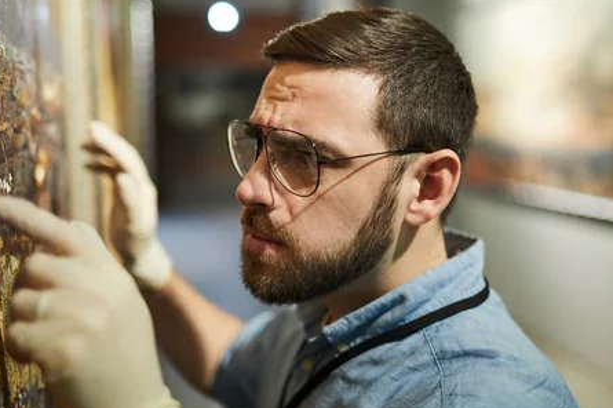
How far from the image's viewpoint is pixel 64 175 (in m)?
1.17

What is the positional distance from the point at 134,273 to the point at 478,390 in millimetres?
816

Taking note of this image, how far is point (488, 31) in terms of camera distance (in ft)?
16.5

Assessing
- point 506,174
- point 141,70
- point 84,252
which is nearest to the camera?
point 84,252

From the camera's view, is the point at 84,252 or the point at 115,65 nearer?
the point at 84,252

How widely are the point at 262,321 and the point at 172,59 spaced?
1127 centimetres

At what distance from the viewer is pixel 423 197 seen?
128 cm

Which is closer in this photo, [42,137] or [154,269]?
[42,137]

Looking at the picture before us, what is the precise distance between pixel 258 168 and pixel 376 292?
334mm

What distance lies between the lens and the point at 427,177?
1273mm

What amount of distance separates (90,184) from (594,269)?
10.7ft

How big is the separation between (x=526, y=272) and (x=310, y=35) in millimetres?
3898

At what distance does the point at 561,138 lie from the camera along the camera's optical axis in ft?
13.6

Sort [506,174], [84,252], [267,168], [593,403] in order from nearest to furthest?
[84,252] → [267,168] → [593,403] → [506,174]

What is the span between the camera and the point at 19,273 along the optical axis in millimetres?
763

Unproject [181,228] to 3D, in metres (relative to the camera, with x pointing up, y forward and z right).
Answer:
(-0.35, 9.92, -1.84)

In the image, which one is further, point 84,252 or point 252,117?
point 252,117

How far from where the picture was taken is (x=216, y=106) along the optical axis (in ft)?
43.1

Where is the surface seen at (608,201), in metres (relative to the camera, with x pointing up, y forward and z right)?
(0.01, 3.76, 1.68)

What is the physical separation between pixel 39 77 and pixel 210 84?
12.3m

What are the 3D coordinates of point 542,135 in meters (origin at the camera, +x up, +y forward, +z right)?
(0.44, 4.38, 1.53)

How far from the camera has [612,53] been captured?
361 cm

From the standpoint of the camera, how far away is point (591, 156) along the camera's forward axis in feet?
12.7
